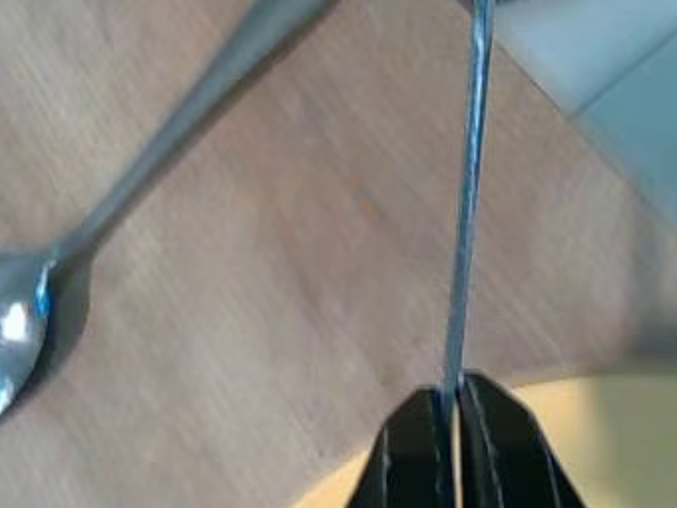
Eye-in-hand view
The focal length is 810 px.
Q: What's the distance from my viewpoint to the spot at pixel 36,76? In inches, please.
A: About 10.6 in from the camera.
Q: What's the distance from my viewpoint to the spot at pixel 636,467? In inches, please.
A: About 5.8 in from the camera.
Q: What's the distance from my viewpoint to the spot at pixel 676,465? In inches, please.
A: About 5.7 in from the camera.
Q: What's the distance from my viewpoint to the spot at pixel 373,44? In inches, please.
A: About 8.7 in from the camera.
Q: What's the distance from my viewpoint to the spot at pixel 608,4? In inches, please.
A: About 34.8 in from the camera.
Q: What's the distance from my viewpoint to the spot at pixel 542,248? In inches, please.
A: About 7.3 in from the camera.
